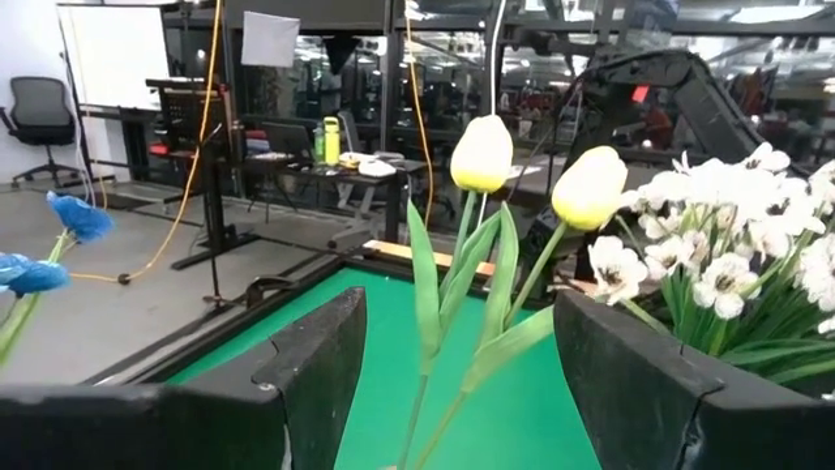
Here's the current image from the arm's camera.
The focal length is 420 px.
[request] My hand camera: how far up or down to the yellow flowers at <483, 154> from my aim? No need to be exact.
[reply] Up 18 millimeters.
